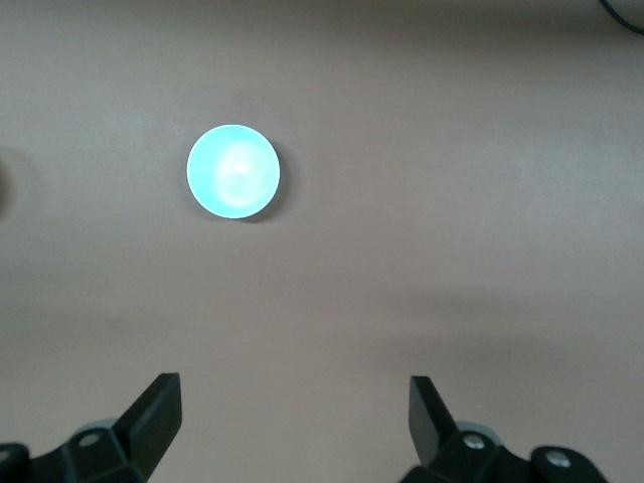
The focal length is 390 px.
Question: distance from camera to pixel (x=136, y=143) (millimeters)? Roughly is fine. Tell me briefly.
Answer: The camera's distance to pixel (x=136, y=143) comes out to 540 millimeters.

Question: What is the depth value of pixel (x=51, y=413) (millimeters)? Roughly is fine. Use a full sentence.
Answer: The estimated depth of pixel (x=51, y=413) from the camera is 570 millimeters.

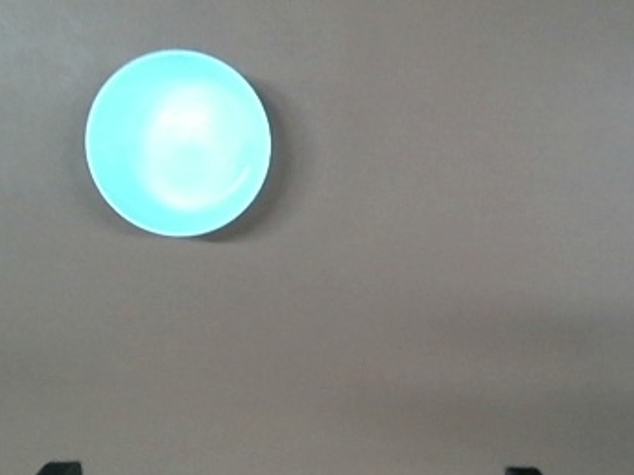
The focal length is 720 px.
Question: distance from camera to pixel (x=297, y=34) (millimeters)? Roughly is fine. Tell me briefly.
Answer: The camera's distance to pixel (x=297, y=34) comes out to 499 millimeters.

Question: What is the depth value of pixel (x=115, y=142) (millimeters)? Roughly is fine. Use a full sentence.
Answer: The estimated depth of pixel (x=115, y=142) from the camera is 488 millimeters.

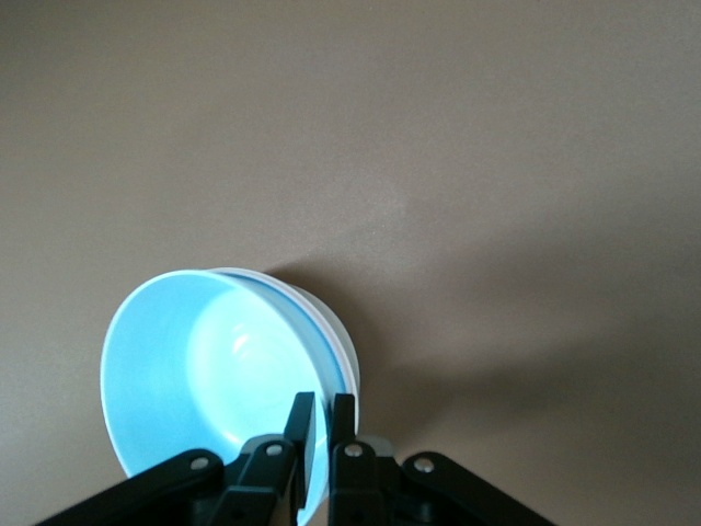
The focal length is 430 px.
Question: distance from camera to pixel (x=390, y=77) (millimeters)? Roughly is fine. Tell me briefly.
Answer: The camera's distance to pixel (x=390, y=77) comes out to 217 millimeters.

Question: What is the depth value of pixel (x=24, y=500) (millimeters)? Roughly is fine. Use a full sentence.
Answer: The estimated depth of pixel (x=24, y=500) from the camera is 291 millimeters.

